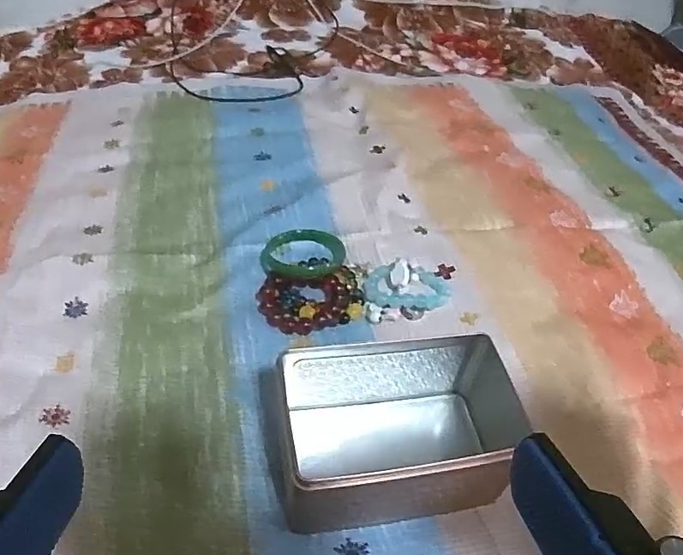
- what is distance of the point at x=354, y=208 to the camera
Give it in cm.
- The point at x=354, y=208 sits about 54.4 cm away.
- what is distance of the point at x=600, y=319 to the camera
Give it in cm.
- The point at x=600, y=319 sits about 45.8 cm away.
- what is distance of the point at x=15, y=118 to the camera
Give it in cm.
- The point at x=15, y=118 sits about 66.3 cm away.
